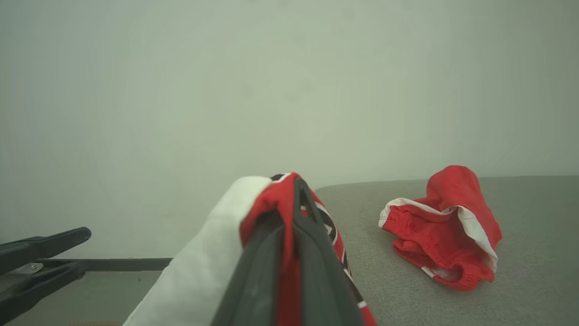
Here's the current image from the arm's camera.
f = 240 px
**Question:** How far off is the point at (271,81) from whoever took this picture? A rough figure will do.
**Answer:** 566 millimetres

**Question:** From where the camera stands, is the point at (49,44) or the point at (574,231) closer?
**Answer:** the point at (574,231)

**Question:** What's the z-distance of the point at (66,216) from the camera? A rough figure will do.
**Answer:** 706 millimetres

